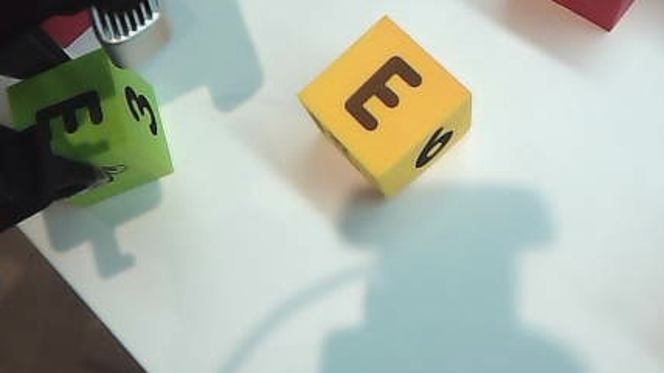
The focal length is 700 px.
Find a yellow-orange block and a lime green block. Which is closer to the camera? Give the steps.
Yellow-orange block: at (387, 101), depth ≈ 28.0 cm
Lime green block: at (96, 108), depth ≈ 30.9 cm
Depths: 28.0 < 30.9
Answer: yellow-orange block
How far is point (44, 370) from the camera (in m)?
1.165
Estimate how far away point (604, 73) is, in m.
0.313
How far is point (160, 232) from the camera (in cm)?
34.3
